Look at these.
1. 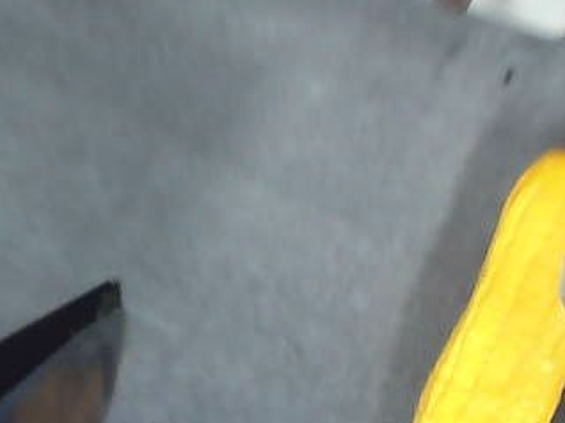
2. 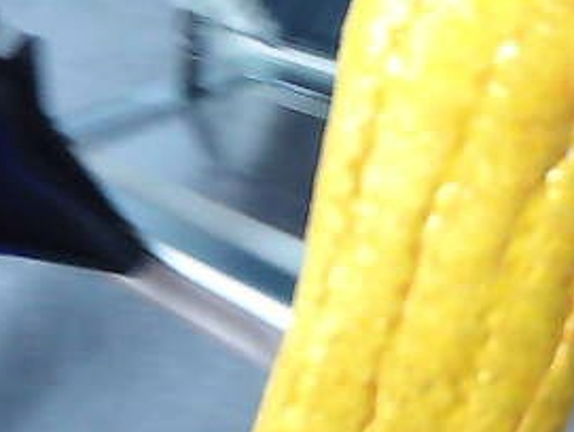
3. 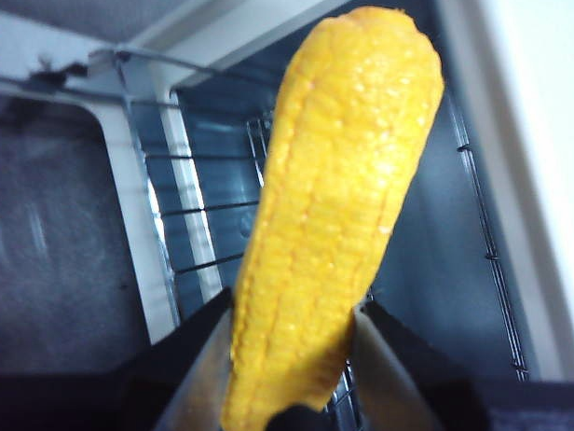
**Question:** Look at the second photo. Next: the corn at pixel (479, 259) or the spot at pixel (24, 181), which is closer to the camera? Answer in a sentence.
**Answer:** Between the corn at pixel (479, 259) and the spot at pixel (24, 181), the one that comes first in depth is the corn at pixel (479, 259).

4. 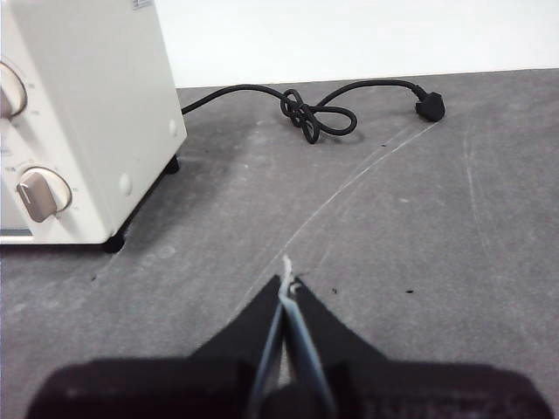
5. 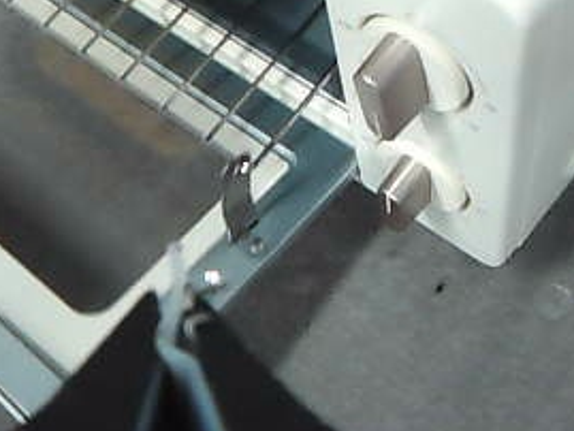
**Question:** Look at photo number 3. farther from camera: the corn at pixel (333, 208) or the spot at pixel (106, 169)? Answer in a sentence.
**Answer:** Between the spot at pixel (106, 169) and the corn at pixel (333, 208), the one that lies farther from the camera is the spot at pixel (106, 169).

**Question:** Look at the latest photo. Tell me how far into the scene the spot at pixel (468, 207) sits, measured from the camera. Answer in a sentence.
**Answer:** The range from the camera to the spot at pixel (468, 207) is 0.341 m.

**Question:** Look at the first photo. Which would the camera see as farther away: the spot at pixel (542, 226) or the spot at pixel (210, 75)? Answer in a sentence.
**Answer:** As for the spot at pixel (542, 226) and the spot at pixel (210, 75), the farther away is the spot at pixel (210, 75).

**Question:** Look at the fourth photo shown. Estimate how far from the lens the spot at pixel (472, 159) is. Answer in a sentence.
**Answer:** The distance between the lens and the spot at pixel (472, 159) is 0.430 m.

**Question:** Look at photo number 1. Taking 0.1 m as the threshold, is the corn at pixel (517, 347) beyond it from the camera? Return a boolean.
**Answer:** True

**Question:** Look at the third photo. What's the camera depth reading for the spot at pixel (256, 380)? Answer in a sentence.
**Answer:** Judging by eye, the spot at pixel (256, 380) is 0.114 m from the camera.

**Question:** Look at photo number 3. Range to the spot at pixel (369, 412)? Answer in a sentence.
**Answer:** The distance between the lens and the spot at pixel (369, 412) is 0.105 m.

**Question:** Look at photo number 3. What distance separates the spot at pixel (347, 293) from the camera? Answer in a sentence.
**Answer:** The spot at pixel (347, 293) has a depth from the camera of 0.108 m.

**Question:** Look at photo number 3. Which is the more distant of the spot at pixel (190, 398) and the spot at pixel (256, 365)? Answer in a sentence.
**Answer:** Of the two, the spot at pixel (190, 398) and the spot at pixel (256, 365), the farther is the spot at pixel (256, 365).

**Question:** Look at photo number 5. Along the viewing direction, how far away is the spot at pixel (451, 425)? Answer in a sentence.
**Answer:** The z-distance from the camera to the spot at pixel (451, 425) is 0.388 m.

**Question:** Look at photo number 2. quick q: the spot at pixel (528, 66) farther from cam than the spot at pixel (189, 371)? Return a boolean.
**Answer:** False

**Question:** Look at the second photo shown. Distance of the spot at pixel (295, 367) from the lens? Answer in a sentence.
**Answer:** The camera is separated from the spot at pixel (295, 367) by 0.108 m.

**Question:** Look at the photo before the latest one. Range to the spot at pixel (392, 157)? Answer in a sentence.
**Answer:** The z-distance from the camera to the spot at pixel (392, 157) is 0.451 m.

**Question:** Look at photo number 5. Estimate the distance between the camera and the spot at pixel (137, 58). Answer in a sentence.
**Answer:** The depth of the spot at pixel (137, 58) is 0.473 m.

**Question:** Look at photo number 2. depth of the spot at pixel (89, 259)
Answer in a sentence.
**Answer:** From the lens, the spot at pixel (89, 259) is about 0.355 m away.

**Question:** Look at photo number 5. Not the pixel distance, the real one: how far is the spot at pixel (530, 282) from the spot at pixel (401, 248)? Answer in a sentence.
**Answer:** The spot at pixel (530, 282) and the spot at pixel (401, 248) sit about 0.051 m from each other.

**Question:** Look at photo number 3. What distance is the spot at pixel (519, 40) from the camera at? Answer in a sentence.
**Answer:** The spot at pixel (519, 40) lies at roughly 0.135 m from the camera.

